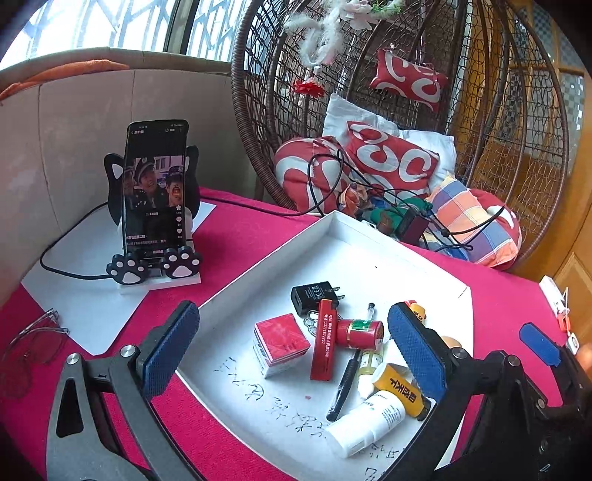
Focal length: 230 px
Operator: If you measured from the camera, how much farther would the point at (258, 125) be than the point at (295, 298), in centimetres? Roughly is fine.
Robot: 21 centimeters
Operator: Estimate how far from the lens the point at (408, 157) is. Measure in centimetres. Roughly is fine.
Robot: 69 centimeters
Operator: What's the camera depth reading for the point at (480, 181), in centimetres? Roughly is fine.
Robot: 62 centimeters
Operator: From where this photo was taken, how far away is the point at (343, 273), in centimetres? Roughly is fine.
Robot: 29 centimeters
